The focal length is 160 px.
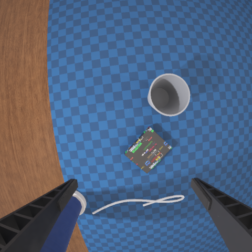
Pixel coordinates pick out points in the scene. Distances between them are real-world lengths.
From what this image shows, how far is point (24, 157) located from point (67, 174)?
992 millimetres

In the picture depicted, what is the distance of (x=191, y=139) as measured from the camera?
0.415m

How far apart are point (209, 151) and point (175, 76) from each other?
0.854 ft

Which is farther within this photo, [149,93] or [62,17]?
[62,17]

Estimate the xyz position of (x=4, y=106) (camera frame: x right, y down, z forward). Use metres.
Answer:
(-1.032, -0.162, 1.085)

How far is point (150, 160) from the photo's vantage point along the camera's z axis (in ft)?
1.303

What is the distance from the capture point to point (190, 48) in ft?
1.270

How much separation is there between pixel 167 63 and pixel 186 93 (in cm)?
13.3

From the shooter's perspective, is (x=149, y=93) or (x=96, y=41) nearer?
(x=149, y=93)

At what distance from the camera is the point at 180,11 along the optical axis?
373 millimetres

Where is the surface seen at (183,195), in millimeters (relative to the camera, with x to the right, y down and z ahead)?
(173, 211, 431)

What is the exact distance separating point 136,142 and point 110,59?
0.737 feet

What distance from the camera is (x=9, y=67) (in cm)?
104.8

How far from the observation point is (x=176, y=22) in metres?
0.378

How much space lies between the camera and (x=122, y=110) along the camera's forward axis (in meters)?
0.405

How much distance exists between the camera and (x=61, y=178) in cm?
115.2
